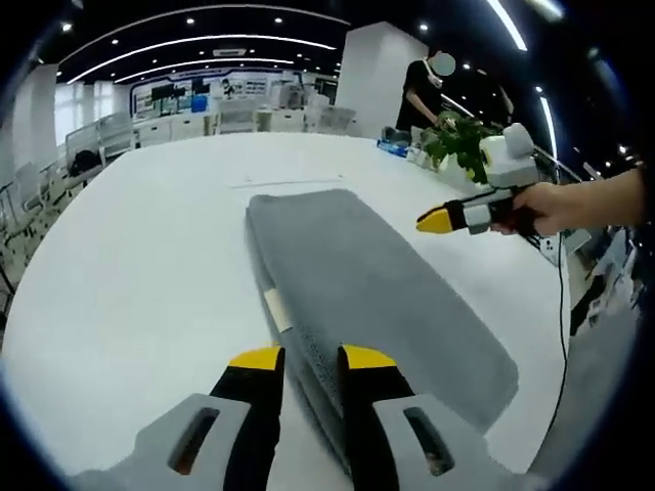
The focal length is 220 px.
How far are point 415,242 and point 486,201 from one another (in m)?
0.130

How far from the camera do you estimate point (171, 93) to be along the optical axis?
3314mm

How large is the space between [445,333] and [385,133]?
968 mm

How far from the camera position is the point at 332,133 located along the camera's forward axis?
257.0 centimetres

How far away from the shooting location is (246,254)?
0.227m

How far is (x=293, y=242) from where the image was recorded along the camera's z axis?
0.244m

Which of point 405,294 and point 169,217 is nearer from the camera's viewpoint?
point 405,294

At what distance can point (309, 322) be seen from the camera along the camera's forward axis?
0.168 m

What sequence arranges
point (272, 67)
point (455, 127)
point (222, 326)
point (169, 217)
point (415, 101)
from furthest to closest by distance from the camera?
point (272, 67), point (415, 101), point (455, 127), point (169, 217), point (222, 326)

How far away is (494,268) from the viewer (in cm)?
28.7

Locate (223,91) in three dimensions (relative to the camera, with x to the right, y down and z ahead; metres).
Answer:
(-1.441, -2.331, 2.346)

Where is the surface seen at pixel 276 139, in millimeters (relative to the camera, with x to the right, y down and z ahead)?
(-163, -404, 720)

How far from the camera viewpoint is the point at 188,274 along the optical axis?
189mm

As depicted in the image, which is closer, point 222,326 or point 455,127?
point 222,326

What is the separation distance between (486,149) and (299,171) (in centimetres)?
37.5

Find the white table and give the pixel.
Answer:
(133, 267)

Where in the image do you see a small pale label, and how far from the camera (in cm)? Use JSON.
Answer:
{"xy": [276, 310], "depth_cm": 17.8}

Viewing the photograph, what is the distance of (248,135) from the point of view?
2.499 feet

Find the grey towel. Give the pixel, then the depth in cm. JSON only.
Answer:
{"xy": [374, 297], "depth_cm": 19.9}

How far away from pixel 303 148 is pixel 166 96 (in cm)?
570.4
